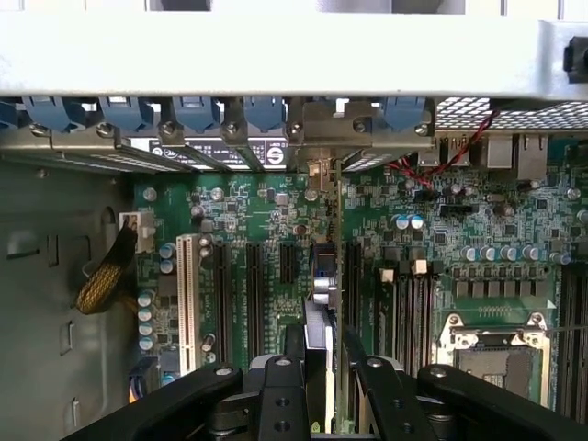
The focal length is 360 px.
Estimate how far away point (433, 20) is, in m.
0.07
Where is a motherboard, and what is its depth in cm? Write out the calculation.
Location: (454, 262)
Edges: (137, 273), (563, 273)
Apparent size = 563 - 137 = 426 px
Real size: about 27.6 cm
Distance = focal length * real size / apparent size = 360 * 27.6 / 426 = 23.3 cm
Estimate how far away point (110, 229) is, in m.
0.21
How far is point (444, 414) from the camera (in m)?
0.09
